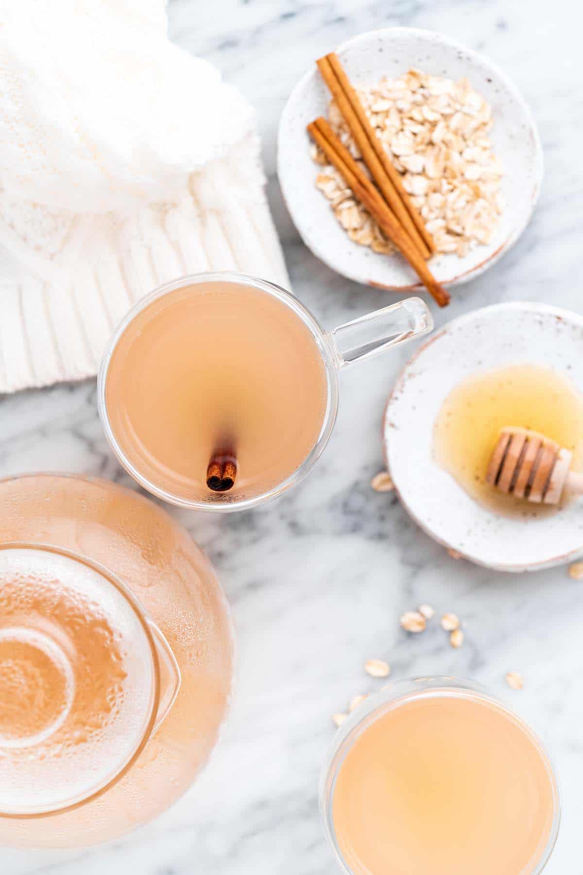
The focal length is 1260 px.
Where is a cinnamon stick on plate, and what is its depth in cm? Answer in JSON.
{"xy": [374, 153], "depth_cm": 46.7}
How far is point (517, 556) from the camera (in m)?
0.47
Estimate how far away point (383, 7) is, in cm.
48.3
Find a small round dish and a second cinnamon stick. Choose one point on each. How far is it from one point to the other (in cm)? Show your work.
Small round dish: pixel (371, 69), depth ~ 47.0 cm
Second cinnamon stick: pixel (374, 204), depth ~ 46.5 cm
Gap across the image ~ 5.1 cm
Depth gap = 47.0 - 46.5 = 0.5 cm
Distance = sqrt(gap across the image**2 + depth gap**2) = sqrt(5.1**2 + 0.5**2) = 5.1 cm
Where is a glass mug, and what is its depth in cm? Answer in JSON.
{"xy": [231, 386], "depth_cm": 41.8}
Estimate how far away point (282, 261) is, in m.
0.47
